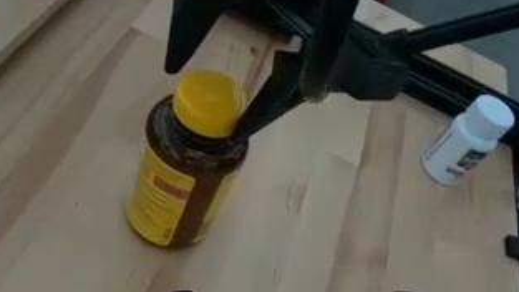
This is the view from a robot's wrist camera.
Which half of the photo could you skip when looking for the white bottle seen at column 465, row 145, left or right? left
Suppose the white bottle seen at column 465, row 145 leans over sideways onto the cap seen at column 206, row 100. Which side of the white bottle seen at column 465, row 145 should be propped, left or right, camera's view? left
